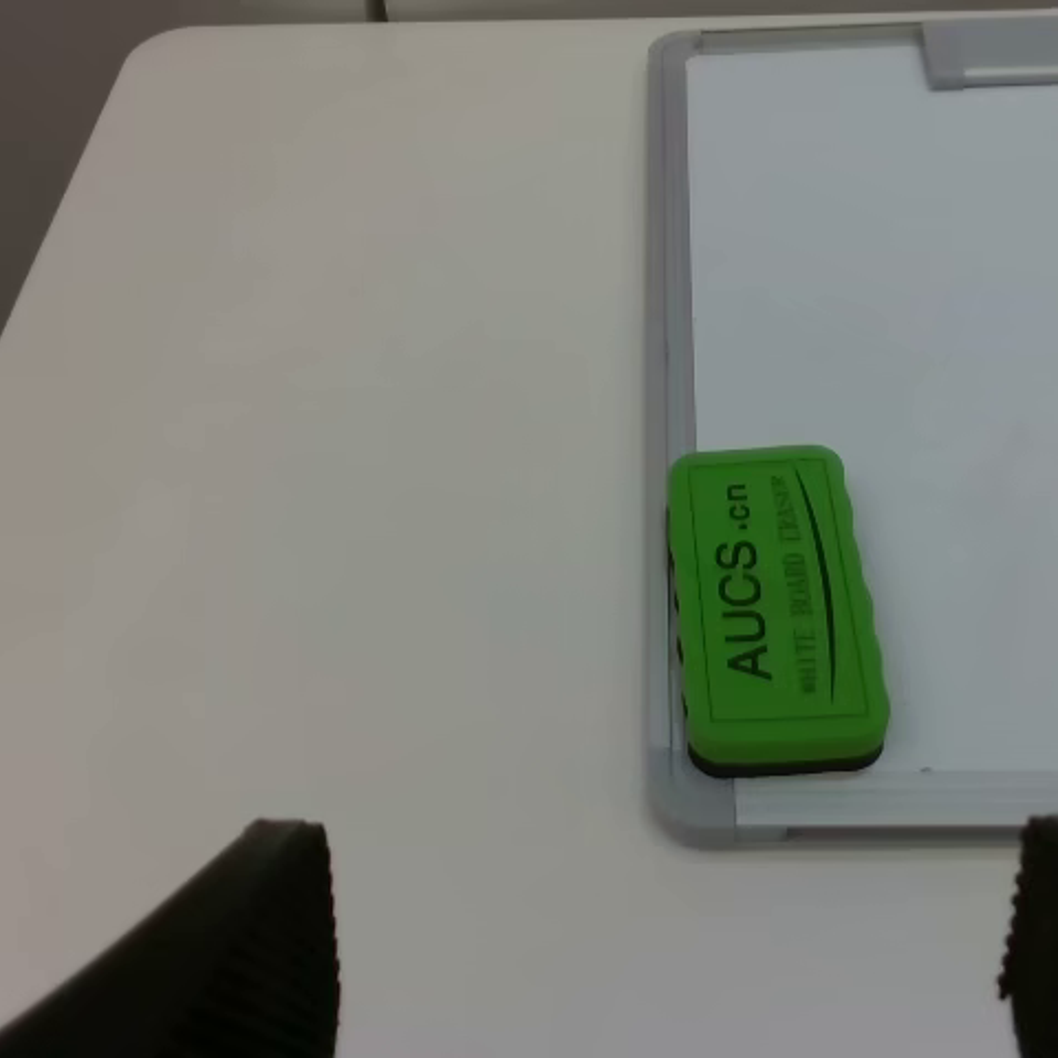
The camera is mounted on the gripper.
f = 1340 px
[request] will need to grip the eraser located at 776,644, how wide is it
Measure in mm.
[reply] 58 millimetres
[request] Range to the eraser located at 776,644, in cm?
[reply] 39.0 centimetres
